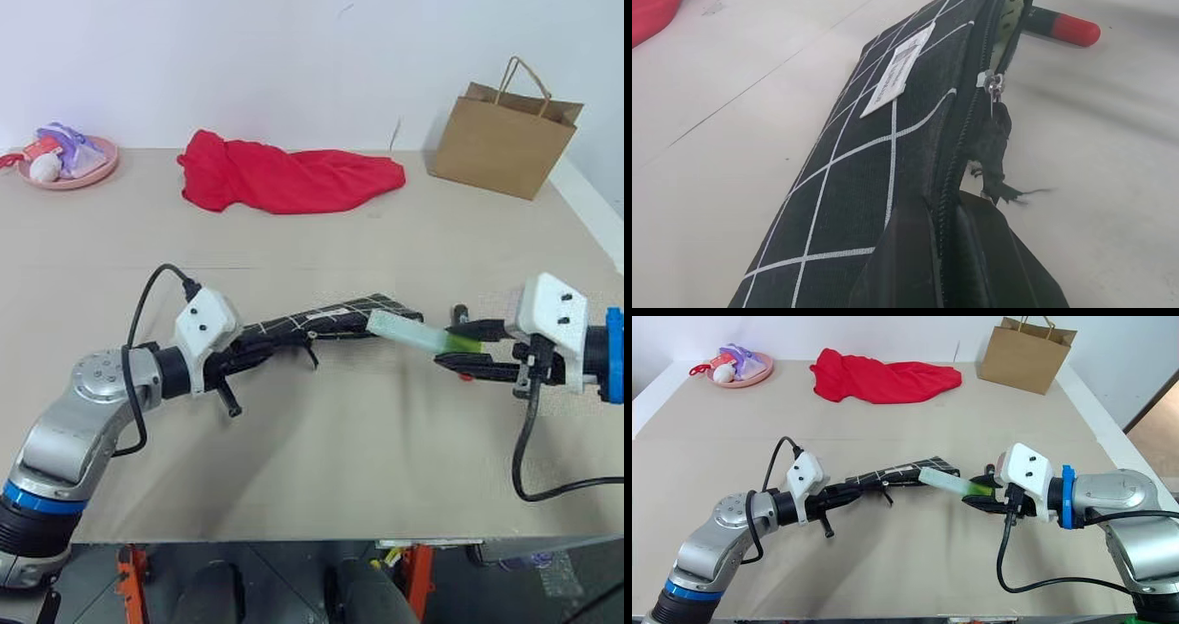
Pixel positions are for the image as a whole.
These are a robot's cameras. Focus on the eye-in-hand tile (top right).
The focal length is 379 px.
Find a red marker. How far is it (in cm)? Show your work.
Position in the image: (1062, 27)
Opposite edges: (1059, 39), (1067, 14)
Size in pixels = sqrt((1067 - 1059)^2 + (39 - 14)^2) = 26 px
Physical size ≈ 1.9 cm
Distance = focal length * physical size / size in pixels = 379 * 1.9 / 26 = 27.7 cm
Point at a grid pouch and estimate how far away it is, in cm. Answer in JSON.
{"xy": [877, 178], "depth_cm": 12.9}
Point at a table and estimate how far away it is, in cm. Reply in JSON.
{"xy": [715, 148], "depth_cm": 23.9}
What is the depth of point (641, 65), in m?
0.332
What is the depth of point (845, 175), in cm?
14.8
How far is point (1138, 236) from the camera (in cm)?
16.5
